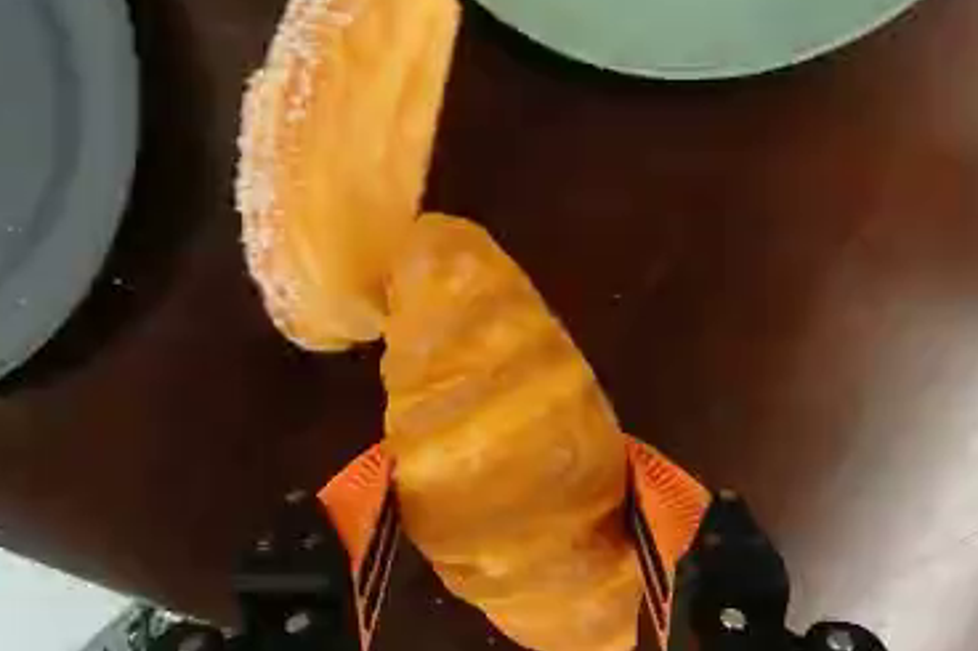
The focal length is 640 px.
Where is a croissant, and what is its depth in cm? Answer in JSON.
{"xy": [506, 450], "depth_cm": 15.6}
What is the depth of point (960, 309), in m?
0.254
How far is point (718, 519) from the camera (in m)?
0.138
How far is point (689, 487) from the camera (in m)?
0.167
